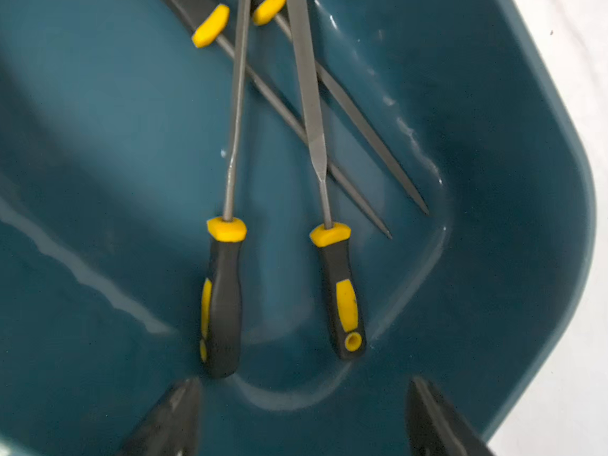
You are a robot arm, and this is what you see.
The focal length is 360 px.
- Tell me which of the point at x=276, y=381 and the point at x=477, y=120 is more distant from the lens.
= point at x=276, y=381
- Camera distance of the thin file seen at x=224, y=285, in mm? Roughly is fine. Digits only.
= 139
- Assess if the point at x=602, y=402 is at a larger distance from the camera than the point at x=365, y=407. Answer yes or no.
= Yes
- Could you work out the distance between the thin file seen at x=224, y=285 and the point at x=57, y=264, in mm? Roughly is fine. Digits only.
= 58
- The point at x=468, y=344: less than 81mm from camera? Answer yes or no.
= No
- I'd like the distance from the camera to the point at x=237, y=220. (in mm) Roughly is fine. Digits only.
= 140
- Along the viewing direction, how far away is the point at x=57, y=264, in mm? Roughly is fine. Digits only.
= 128
